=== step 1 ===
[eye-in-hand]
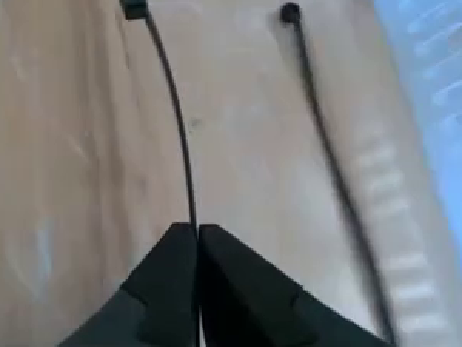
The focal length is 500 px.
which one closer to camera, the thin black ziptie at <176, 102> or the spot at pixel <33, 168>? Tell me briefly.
the spot at pixel <33, 168>
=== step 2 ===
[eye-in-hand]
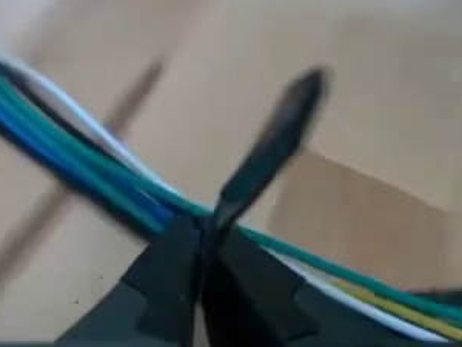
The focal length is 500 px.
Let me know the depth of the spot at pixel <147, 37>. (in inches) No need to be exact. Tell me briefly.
6 in from the camera.
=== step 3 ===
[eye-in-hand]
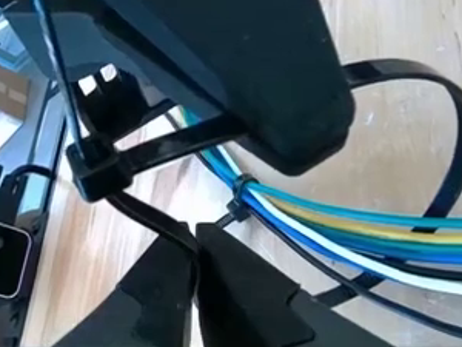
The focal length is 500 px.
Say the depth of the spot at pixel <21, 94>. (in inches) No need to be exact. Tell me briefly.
About 107 in.
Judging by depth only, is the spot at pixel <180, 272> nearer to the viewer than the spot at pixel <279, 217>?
yes
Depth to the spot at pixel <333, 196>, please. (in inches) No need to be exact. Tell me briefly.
Depth: 7 in.
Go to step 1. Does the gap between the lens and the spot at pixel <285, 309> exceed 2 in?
yes
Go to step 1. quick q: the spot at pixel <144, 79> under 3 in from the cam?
no
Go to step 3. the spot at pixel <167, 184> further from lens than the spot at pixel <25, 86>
no
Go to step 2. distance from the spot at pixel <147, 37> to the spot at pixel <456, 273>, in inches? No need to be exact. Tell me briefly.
They're about 4 in apart.
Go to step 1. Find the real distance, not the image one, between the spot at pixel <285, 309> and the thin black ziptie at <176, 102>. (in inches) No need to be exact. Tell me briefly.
approx 3 in
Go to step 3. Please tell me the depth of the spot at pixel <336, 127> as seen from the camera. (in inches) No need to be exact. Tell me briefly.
Roughly 3 in.
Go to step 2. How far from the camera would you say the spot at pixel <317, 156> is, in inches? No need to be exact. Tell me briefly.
6 in.
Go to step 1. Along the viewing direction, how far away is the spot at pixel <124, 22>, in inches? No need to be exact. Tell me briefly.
Around 5 in.
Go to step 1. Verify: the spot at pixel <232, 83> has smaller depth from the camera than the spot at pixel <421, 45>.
yes
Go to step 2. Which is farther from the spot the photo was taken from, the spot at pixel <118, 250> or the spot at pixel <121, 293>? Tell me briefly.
The spot at pixel <118, 250>, it's more distant.
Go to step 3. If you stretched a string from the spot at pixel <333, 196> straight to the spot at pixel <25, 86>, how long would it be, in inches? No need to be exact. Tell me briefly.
Roughly 116 in.
